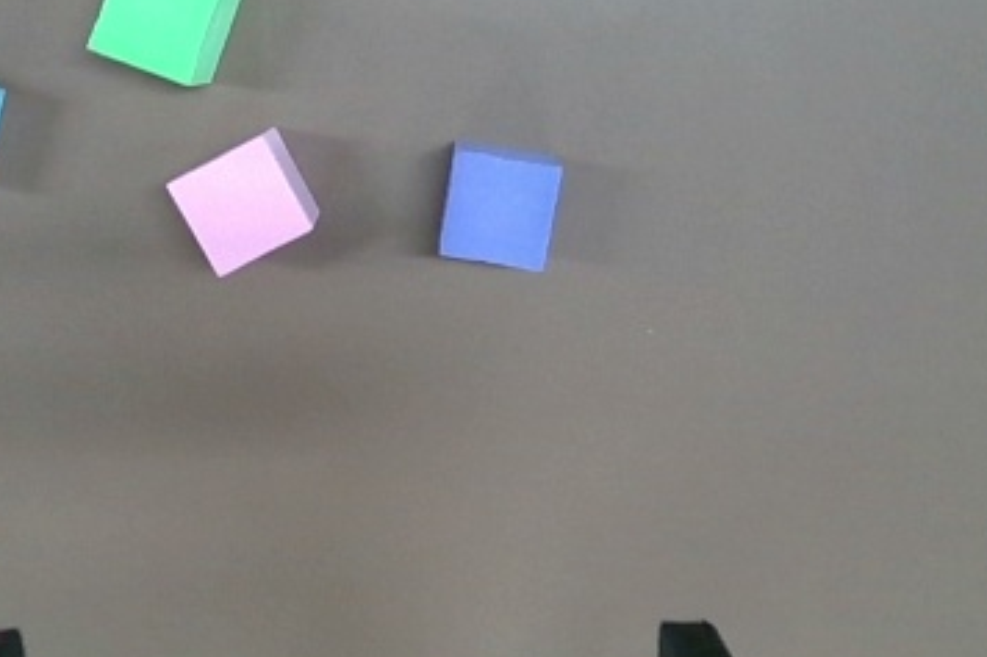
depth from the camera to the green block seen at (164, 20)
577 mm
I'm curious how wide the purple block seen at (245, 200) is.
68 mm
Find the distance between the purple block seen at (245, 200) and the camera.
593 mm
